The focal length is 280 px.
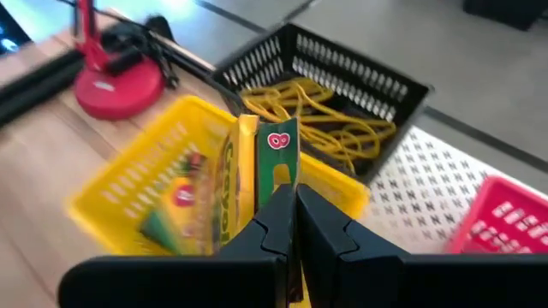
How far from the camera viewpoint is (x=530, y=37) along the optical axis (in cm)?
185.8

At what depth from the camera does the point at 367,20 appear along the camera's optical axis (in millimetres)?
2006

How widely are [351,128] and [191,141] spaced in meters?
0.139

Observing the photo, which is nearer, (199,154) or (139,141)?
(139,141)

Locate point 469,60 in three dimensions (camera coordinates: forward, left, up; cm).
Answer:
(174.7, -124.6, 58.9)

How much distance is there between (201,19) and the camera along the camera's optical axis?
206.8 cm

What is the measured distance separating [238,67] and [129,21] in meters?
0.433

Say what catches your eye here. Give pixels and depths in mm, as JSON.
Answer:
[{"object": "white perforated metal riser", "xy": [429, 185], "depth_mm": 234}, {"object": "pink-red slotted basket", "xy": [506, 227], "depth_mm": 184}, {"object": "small yellow slotted plastic basket", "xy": [128, 185], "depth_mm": 194}, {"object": "black slotted basket", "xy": [360, 77], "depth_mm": 250}, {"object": "small yellow-green cardboard crayon box", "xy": [276, 162], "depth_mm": 111}]

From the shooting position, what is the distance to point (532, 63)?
171.8 centimetres

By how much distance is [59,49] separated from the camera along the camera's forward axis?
55.2cm

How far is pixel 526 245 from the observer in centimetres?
18.2

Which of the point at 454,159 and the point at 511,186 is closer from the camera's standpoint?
the point at 511,186

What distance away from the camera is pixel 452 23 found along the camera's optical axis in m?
1.967

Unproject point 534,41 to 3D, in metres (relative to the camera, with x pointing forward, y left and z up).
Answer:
(1.835, -1.734, 0.740)

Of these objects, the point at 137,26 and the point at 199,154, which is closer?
the point at 199,154

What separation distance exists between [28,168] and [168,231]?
0.349 m

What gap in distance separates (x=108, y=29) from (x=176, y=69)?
16.8 centimetres

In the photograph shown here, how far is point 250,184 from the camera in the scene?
0.368ft
